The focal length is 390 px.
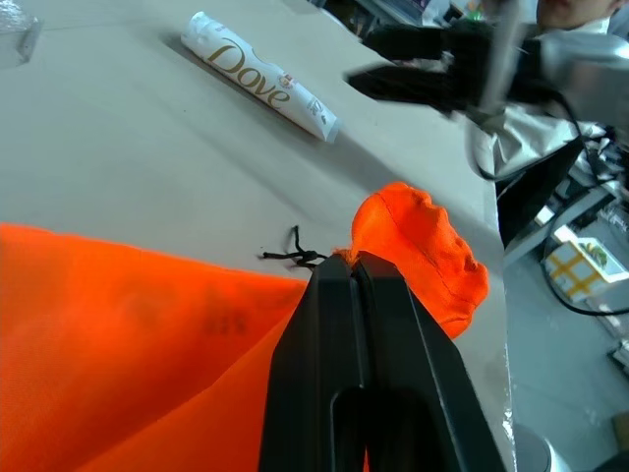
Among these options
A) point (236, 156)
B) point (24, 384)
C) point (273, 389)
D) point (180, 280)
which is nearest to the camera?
point (273, 389)

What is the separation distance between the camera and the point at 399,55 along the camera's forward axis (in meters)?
0.300

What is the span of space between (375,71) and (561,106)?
13.1cm

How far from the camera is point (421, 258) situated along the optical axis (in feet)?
0.427

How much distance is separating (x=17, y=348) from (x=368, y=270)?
114 millimetres

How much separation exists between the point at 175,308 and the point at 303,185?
0.146m

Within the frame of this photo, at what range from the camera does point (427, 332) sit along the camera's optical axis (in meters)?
0.066

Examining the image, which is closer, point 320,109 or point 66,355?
point 66,355

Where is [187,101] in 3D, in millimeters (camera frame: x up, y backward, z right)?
(94, -265, -86)

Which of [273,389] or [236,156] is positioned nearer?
[273,389]

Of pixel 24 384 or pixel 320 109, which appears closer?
pixel 24 384

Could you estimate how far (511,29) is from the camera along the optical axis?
22.8 centimetres

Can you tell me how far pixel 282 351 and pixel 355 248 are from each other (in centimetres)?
5.6

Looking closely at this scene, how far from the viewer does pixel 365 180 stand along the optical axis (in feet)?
1.057

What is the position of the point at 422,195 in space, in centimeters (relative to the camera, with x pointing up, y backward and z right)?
(1.5, -13.6, 3.9)

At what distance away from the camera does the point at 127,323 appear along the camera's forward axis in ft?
0.452

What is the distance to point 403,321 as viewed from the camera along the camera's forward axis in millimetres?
67

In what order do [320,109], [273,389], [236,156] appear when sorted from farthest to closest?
[320,109]
[236,156]
[273,389]

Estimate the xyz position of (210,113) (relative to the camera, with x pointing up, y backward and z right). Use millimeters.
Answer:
(88, -270, -71)

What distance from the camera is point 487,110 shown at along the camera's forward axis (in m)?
0.262

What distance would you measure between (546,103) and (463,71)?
0.064m

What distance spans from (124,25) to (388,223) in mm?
278

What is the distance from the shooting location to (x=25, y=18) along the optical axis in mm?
232
